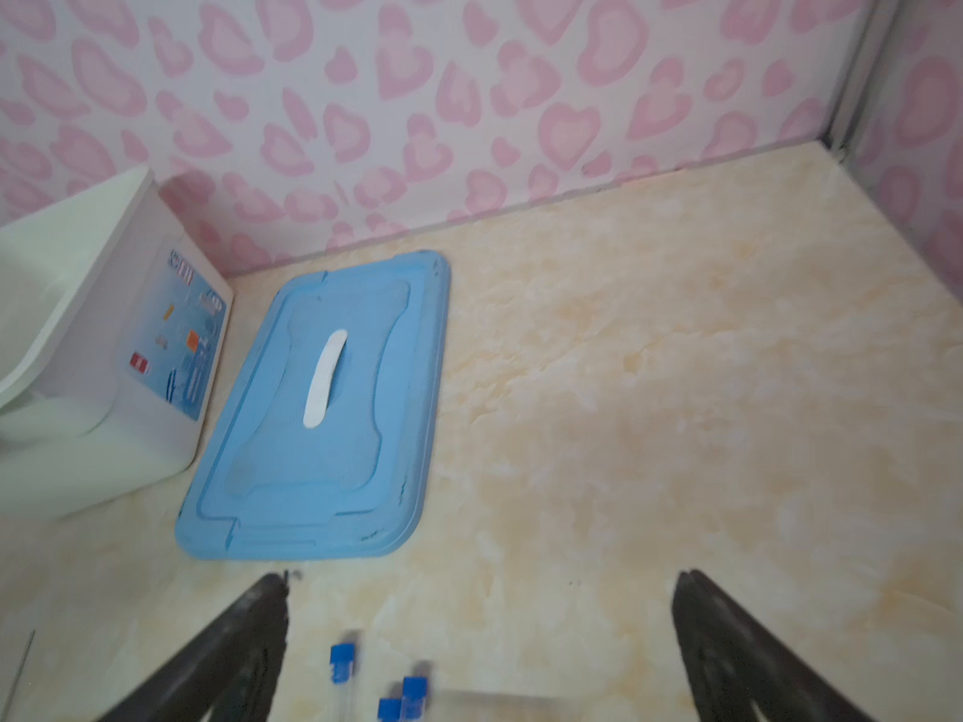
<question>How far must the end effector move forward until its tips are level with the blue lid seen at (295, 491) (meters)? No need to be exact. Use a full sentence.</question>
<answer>Looking down the gripper's axis, the fingertips are behind the blue lid seen at (295, 491) by 0.21 m.</answer>
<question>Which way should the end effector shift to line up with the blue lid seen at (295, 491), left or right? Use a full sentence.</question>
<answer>Aligning the TCP with the blue lid seen at (295, 491) requires a shift to the left.</answer>
